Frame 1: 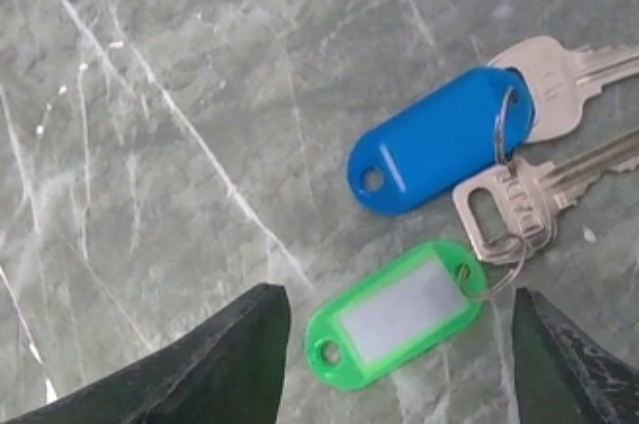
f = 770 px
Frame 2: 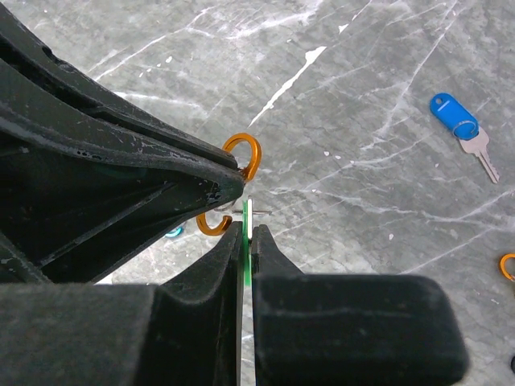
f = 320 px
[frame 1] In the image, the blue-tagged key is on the right.
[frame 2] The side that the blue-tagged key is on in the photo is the right.
